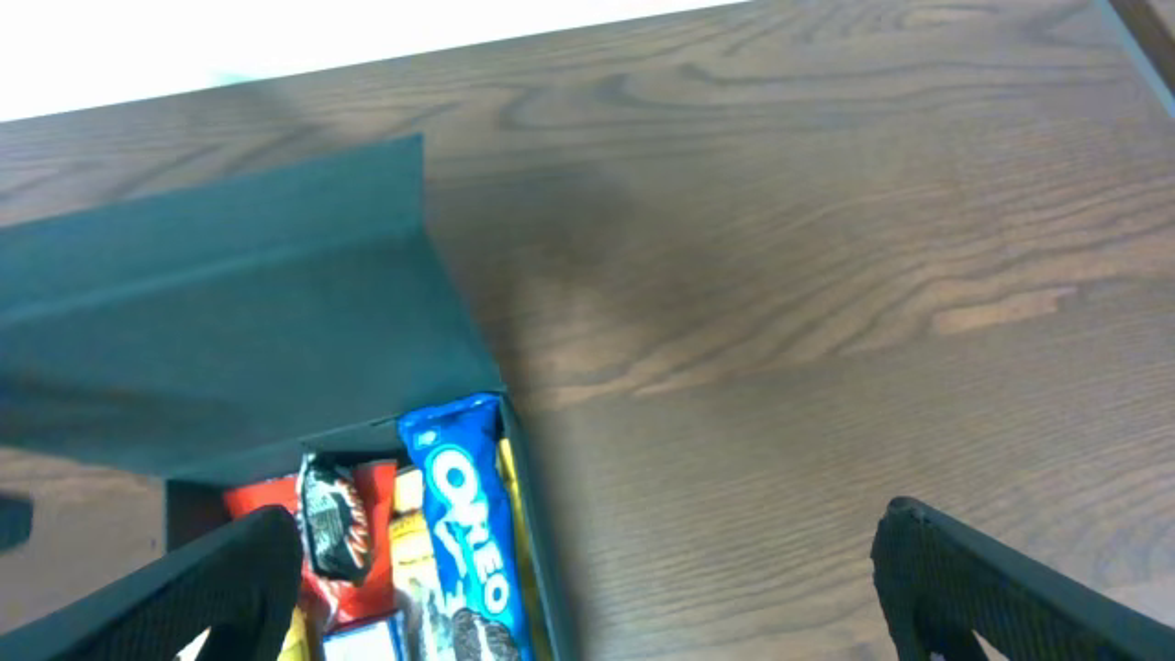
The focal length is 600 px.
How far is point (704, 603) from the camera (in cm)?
37.4
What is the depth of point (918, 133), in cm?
50.2
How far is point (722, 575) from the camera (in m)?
0.380
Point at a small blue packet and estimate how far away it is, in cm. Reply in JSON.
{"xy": [450, 430], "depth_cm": 33.6}
